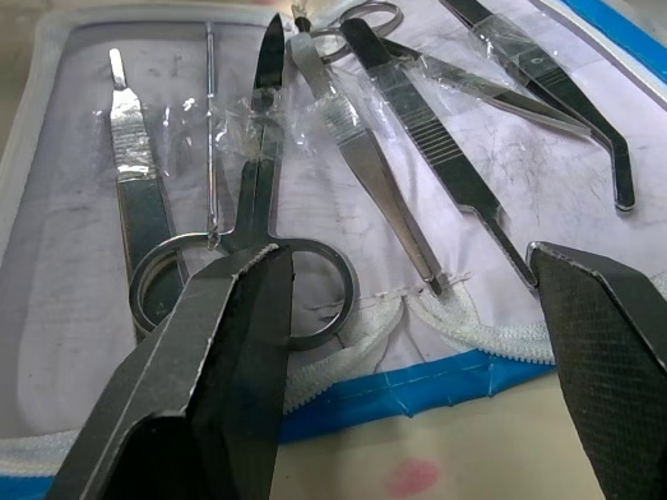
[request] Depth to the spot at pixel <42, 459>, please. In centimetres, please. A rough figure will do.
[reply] Approximately 8cm.
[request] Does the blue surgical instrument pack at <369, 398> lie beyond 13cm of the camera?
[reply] no
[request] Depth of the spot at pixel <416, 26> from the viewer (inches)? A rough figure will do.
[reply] I'd say 7in.
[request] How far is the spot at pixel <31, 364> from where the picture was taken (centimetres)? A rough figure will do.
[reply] The spot at pixel <31, 364> sits about 9cm away.
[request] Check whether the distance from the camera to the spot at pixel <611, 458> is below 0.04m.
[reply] no
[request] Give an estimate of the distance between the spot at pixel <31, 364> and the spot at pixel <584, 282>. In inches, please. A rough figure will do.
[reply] Best guess: 4in.
